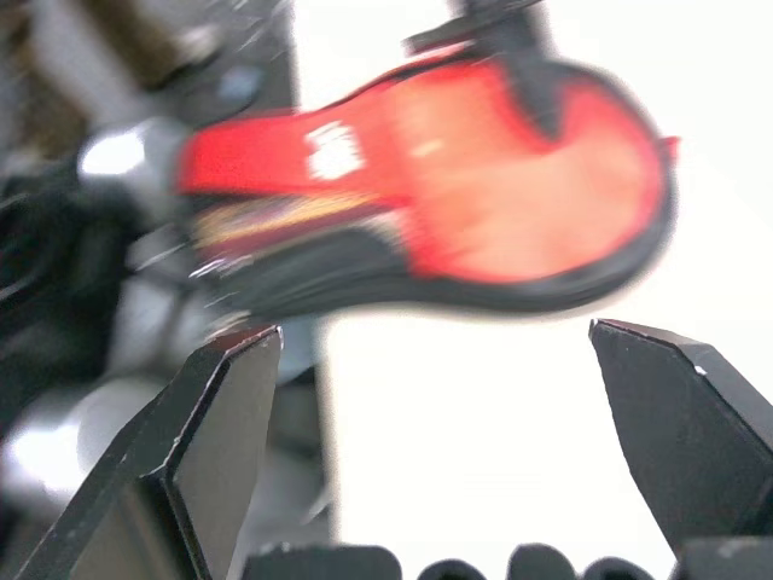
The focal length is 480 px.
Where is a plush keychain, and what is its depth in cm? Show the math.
Pixel: (492, 178)
Edges: (228, 299), (631, 100)
Size in pixels = √((631 − 228)² + (299 − 100)²) = 449 px
Physical size ≈ 27.2 cm
Depth = focal length × physical size / size in pixels = 480 × 27.2 / 449 = 29.1 cm
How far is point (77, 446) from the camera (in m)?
0.297
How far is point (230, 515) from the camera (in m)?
0.075
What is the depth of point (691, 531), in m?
0.073
